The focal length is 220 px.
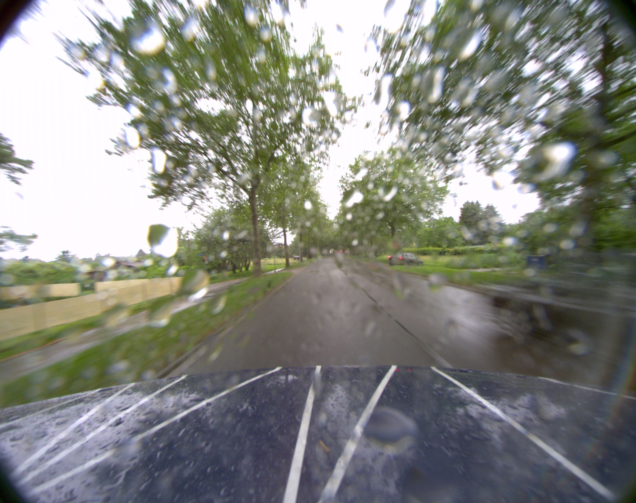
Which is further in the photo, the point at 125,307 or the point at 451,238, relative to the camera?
the point at 451,238

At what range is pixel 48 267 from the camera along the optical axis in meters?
30.6

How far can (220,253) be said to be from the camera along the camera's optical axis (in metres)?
26.7

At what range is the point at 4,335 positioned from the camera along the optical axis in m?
7.55

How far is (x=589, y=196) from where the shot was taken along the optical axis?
26.4 feet

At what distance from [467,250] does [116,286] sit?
47149mm

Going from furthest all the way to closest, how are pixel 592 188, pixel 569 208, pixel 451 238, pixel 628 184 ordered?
pixel 451 238
pixel 569 208
pixel 628 184
pixel 592 188

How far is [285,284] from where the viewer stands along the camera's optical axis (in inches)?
483

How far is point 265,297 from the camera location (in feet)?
28.6

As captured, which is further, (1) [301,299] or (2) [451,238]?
(2) [451,238]

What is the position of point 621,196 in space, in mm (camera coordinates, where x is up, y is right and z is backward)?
(4575, 23964, -17733)

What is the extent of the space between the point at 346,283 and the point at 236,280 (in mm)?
15469

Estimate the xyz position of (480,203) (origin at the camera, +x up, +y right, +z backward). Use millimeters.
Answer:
(16861, 54089, -74986)

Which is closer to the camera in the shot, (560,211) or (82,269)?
(560,211)

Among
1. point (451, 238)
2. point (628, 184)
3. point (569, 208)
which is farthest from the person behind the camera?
point (451, 238)

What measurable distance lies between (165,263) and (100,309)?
22.7 m

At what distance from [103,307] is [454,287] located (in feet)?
53.6

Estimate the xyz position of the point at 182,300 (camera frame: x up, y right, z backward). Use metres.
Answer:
(-3.16, -9.32, -15.27)

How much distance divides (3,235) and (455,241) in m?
67.8

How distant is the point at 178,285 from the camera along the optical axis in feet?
54.9

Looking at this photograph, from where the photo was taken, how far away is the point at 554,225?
67.8 ft

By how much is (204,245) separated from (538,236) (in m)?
34.8

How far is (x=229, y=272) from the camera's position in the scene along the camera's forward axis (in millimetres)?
37949
